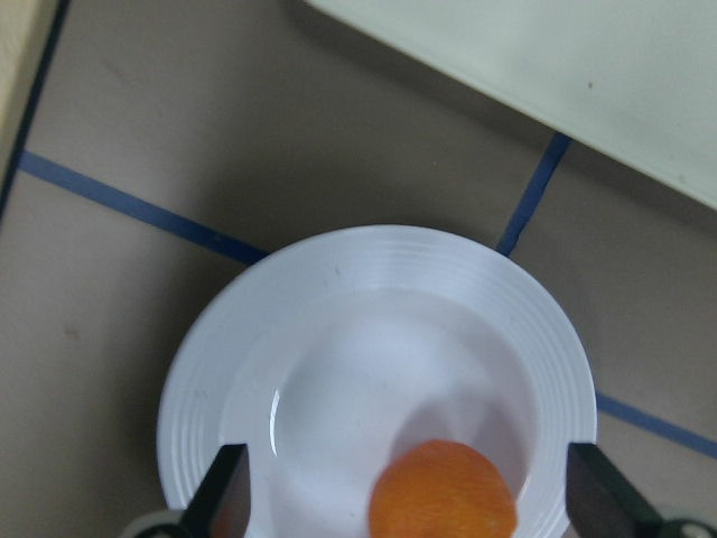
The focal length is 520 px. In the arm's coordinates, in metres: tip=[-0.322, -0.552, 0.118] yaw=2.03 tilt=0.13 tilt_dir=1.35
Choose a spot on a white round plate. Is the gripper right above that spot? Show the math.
White round plate: pixel (366, 342)
Going straight down, the gripper lands at: (364, 341)
Error right in the picture ~ 0.001 m
Error up in the picture ~ 0.000 m
Picture right, in the arm's axes = (cos(yaw), sin(yaw)) = (cos(2.03), sin(2.03)) = (-0.443, 0.896)
Picture up, in the arm's axes = (-sin(yaw), cos(yaw)) = (-0.896, -0.443)
Move = error right * picture right + error up * picture up = 0.001 * (-0.443, 0.896) + 0.000 * (-0.896, -0.443) = (0.000, 0.001) m
Goal = tip + move = (-0.322, -0.552) + (0.000, 0.001) = (-0.322, -0.551) m
Length of the move = sqrt(0.000**2 + 0.001**2) = 0.001 m
Lined up (within 0.02 m)? 0.001 < 0.02, so yes
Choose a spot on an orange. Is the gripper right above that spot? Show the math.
Orange: pixel (441, 490)
Going straight down, the gripper lands at: (364, 341)
Error right in the picture ~ 0.030 m
Error up in the picture ~ -0.061 m
Picture right, in the arm's axes = (cos(yaw), sin(yaw)) = (cos(2.03), sin(2.03)) = (-0.443, 0.896)
Picture up, in the arm's axes = (-sin(yaw), cos(yaw)) = (-0.896, -0.443)
Move = error right * picture right + error up * picture up = 0.030 * (-0.443, 0.896) + (-0.061) * (-0.896, -0.443) = (0.041, 0.054) m
Goal = tip + move = (-0.322, -0.552) + (0.041, 0.054) = (-0.281, -0.498) m
Length of the move = sqrt(0.041**2 + 0.054**2) = 0.068 m
Lined up (within 0.02 m)? 0.068 >= 0.02, so no
